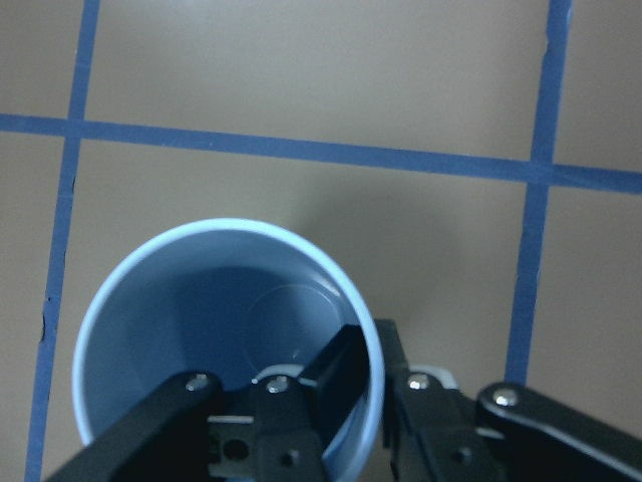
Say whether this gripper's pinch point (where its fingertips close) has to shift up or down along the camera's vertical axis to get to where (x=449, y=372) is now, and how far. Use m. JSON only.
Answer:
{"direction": "down", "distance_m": 0.023}

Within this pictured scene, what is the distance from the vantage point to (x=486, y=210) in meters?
0.218

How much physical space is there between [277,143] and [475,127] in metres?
0.096

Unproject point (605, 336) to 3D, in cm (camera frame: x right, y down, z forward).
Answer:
(12.3, 4.4, 20.9)

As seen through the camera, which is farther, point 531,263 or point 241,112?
point 241,112

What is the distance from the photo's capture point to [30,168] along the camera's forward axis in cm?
25.7

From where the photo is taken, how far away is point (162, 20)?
24.5cm

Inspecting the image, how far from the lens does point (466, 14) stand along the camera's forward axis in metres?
0.221

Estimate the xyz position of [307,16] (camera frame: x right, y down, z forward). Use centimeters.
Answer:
(-1.1, -11.1, 23.3)

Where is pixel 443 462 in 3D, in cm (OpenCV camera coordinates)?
(2.0, 3.9, 8.2)

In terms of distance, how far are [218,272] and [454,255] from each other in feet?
0.357

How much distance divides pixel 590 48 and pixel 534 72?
0.086 feet

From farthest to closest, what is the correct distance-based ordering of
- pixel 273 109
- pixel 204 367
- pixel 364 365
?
1. pixel 273 109
2. pixel 204 367
3. pixel 364 365

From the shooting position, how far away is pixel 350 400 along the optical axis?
0.132 meters

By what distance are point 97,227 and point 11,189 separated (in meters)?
0.057

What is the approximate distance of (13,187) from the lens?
0.258 m

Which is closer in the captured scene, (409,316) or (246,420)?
(246,420)

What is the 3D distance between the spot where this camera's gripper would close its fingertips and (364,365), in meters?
0.017

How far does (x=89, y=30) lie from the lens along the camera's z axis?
252 mm

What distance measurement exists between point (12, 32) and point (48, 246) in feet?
0.398

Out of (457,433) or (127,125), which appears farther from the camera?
(127,125)

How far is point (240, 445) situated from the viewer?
4.03 inches

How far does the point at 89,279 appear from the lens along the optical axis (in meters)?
0.250

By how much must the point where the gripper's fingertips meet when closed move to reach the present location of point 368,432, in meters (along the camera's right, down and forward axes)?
(-0.001, 0.012, -0.037)

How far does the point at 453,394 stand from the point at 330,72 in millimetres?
171

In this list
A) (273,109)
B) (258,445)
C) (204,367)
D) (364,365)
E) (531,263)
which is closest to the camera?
(258,445)

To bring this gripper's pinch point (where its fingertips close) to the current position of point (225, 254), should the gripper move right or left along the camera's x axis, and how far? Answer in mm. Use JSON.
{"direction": "left", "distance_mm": 49}
